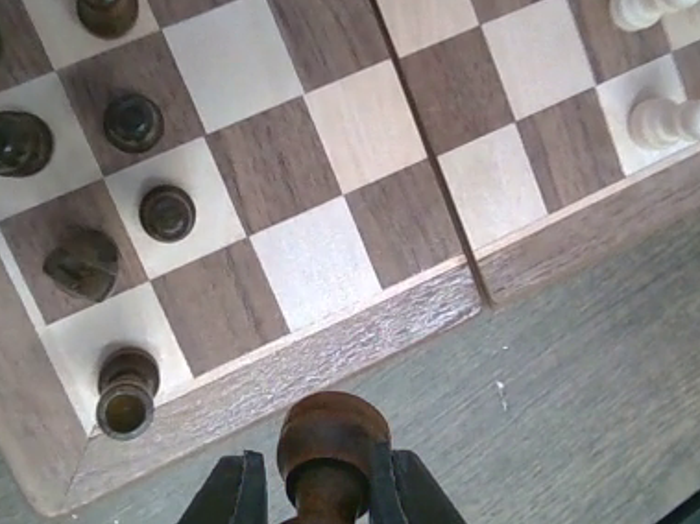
Q1. How far away does the surface at column 242, row 154 sit from the point where this was shot?
A1. 7.9 inches.

Q2. How far away does the surface at column 141, row 209 sit from the point where this was shot?
A2. 7.5 inches.

Q3. How far away does the surface at column 462, row 301 sit from the point where this was shot?
A3. 8.8 inches.

